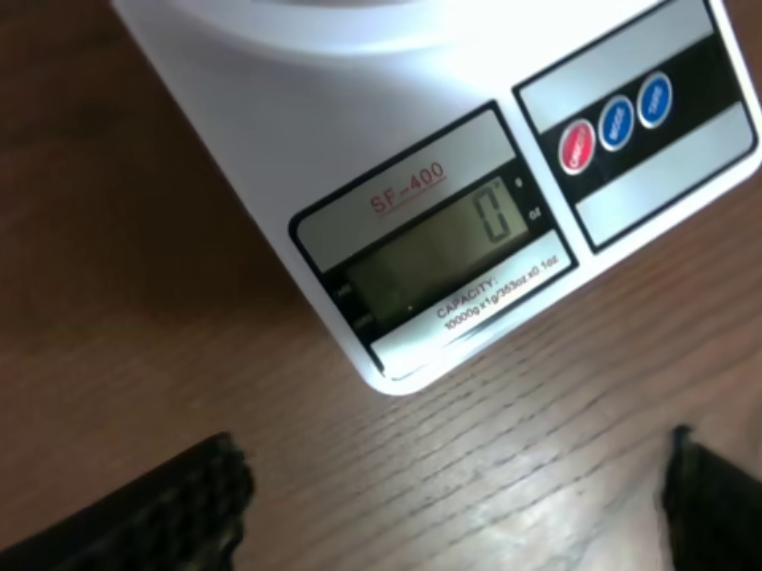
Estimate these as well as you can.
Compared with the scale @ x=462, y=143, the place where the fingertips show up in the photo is lower.
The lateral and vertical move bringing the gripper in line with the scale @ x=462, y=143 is 0.1 inches to the right and 1.8 inches up.
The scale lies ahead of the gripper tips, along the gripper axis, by 3.0 inches.
